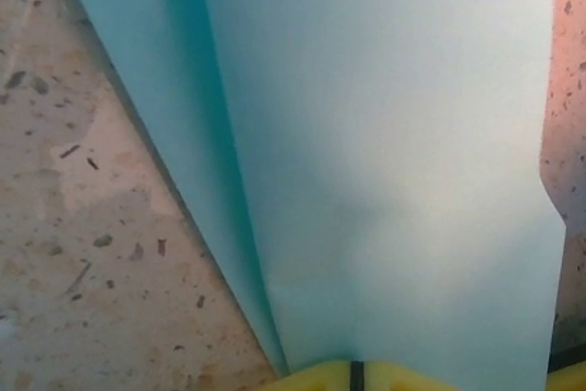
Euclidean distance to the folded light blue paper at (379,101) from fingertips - 4.8 cm
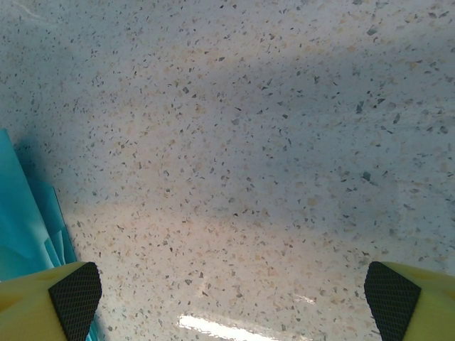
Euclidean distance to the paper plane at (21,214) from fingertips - 17.3 cm
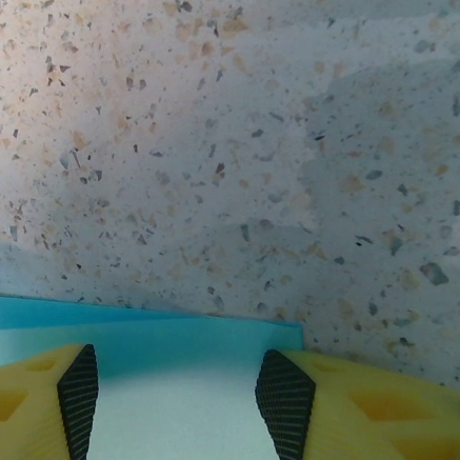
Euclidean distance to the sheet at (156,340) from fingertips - 1.2 cm
